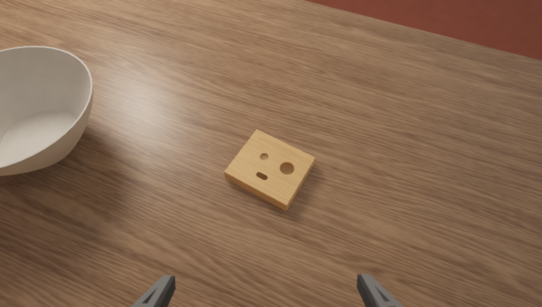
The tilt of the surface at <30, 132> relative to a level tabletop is 0 deg.
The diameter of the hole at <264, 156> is 0.4in.
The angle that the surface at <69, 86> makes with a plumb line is 34 deg.
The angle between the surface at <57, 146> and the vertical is 21 deg.
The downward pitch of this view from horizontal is 57 deg.
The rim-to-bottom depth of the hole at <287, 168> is 0.4in.
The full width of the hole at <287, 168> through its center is 0.6in.
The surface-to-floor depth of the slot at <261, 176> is 0.5in.
